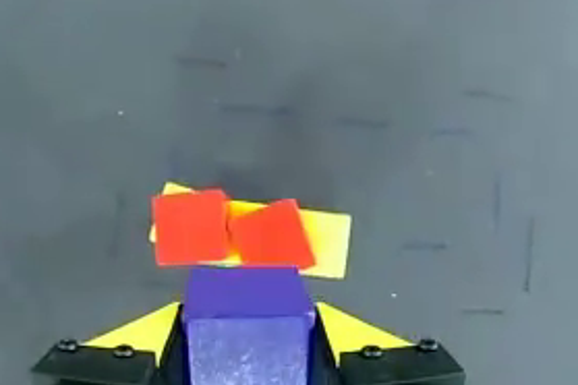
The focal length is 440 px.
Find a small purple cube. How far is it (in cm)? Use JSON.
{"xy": [247, 319], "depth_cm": 9.5}
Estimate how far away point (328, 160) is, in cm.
29.5
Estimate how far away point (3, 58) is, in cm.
32.5
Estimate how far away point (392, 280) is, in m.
0.276
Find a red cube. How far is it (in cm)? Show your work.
Location: (189, 222)
Endpoints: (155, 230), (226, 224)
Apparent span = √((226 - 155)² + (230 - 224)²) = 71 px
Physical span ≈ 2.9 cm
Distance = focal length × physical span / apparent span = 440 × 2.9 / 71 = 18.0 cm
